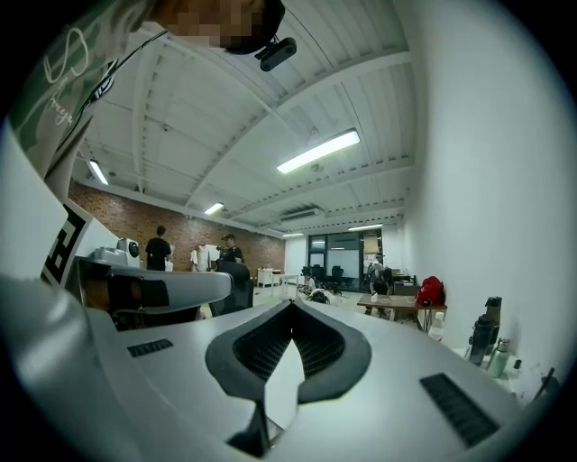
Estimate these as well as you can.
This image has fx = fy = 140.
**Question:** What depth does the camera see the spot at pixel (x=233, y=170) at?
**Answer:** 2.56m

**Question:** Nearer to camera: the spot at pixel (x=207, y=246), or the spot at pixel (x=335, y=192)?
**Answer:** the spot at pixel (x=335, y=192)

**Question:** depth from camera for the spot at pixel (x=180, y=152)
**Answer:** 1.93m

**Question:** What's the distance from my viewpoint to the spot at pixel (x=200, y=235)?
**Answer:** 4.33m

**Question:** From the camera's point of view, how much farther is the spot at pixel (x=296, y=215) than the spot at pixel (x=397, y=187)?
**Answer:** 1.63m

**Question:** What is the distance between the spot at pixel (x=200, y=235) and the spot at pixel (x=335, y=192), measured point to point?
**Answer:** 4.60m

